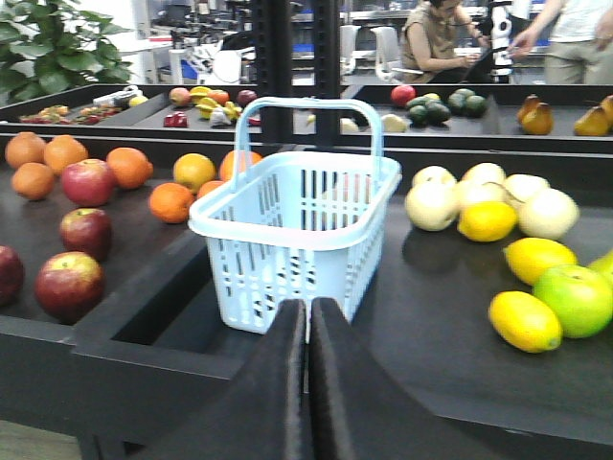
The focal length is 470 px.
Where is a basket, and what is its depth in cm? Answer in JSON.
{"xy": [307, 211], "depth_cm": 73.6}
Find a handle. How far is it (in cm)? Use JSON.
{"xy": [269, 101], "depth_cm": 57.0}
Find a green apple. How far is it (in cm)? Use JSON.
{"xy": [576, 291], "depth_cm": 51.0}
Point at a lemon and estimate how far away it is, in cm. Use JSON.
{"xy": [531, 254], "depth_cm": 61.7}
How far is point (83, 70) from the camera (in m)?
2.707
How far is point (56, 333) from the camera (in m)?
0.463
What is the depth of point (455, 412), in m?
0.355
